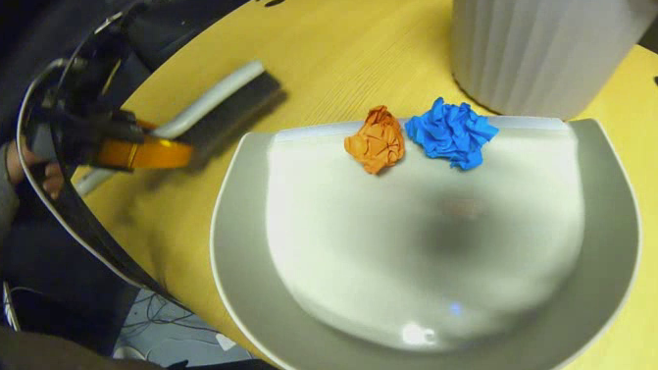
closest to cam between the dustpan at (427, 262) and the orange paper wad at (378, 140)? the dustpan
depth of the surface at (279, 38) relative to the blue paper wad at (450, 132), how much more about 28.1 centimeters
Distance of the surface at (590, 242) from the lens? about 10.8 centimeters
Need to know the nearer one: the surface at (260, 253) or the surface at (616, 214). the surface at (616, 214)
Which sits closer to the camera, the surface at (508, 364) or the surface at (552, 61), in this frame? the surface at (508, 364)
